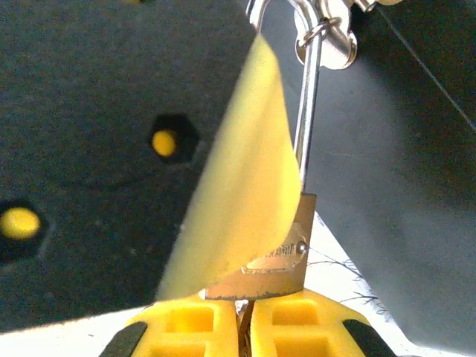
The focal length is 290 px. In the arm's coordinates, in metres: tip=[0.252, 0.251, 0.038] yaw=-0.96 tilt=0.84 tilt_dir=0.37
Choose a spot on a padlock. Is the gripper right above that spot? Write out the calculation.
Padlock: at (271, 260)
Going straight down, the gripper lands at: (243, 288)
Offset right in the image ≈ -0.001 m
Offset up in the image ≈ 0.006 m
Image right, in the arm's axes = (cos(yaw), sin(yaw)) = (cos(-0.96), sin(-0.96)) = (0.574, -0.819)
Image up, in the arm's axes = (-sin(yaw), cos(yaw)) = (0.819, 0.574)
Move = offset right * image right + offset up * image up = -0.001 * (0.574, -0.819) + 0.006 * (0.819, 0.574) = (0.004, 0.004) m
New position = tip + move = (0.252, 0.251) + (0.004, 0.004) = (0.256, 0.255) m
Distance to move = sqrt(0.004^2 + 0.004^2) = 0.006 m
Lined up (within 0.02 m)? 0.006 < 0.02, so yes
